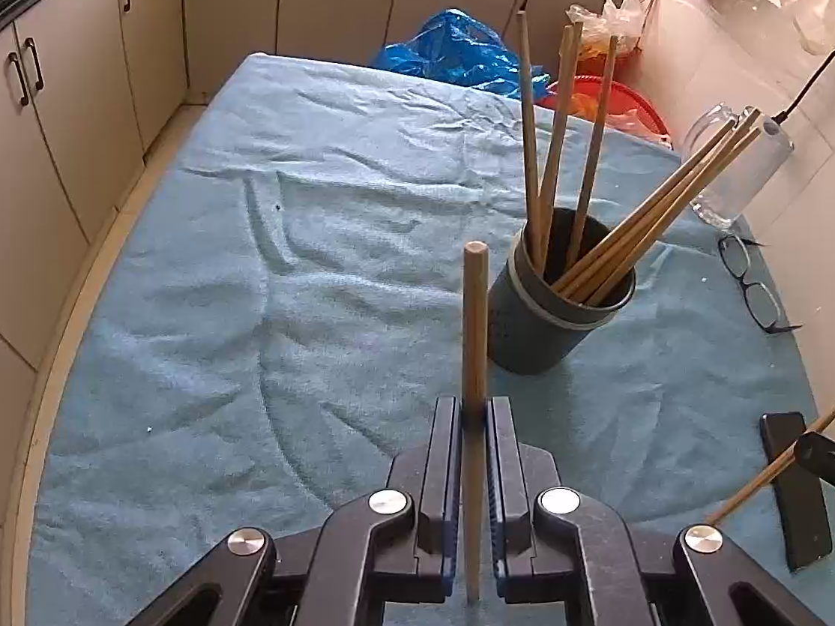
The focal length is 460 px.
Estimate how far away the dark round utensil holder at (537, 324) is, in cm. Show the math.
True size ≈ 6.9 cm
Opposite edges: (507, 259), (585, 337)
Size in pixels = √((585 − 507)² + (337 − 259)²) = 110 px
Distance = focal length × true size ÷ size in pixels = 460 × 6.9 ÷ 110 = 28.9 cm
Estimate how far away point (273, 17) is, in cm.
118.7
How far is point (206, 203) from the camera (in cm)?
33.9
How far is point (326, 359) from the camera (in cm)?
30.0
